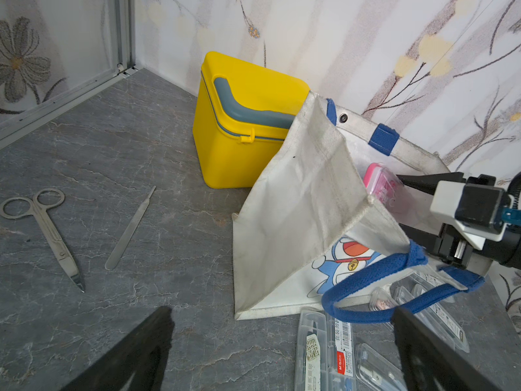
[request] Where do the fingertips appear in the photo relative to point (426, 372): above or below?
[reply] In the photo, the fingertips are above point (426, 372).
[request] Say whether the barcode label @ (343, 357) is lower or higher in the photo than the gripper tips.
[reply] In the photo, the barcode label @ (343, 357) appears lower than the gripper tips.
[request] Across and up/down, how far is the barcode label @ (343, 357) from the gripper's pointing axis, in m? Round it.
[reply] Go 0.08 m to the right and 0.24 m down.
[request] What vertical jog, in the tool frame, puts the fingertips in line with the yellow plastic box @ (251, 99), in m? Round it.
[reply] You'd move 0.06 m up.
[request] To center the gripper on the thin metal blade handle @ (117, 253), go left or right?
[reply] I'm going with left.
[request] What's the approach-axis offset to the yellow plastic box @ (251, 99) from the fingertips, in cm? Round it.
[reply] 27 cm ahead.
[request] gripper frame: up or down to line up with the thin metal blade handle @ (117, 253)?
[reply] Shift down.
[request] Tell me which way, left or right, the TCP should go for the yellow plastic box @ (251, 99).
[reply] Pretty sure it's left.
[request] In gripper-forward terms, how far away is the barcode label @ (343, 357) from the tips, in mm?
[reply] Looks like 112 mm.
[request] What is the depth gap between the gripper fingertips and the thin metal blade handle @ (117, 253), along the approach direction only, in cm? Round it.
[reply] That'd be 14 cm.
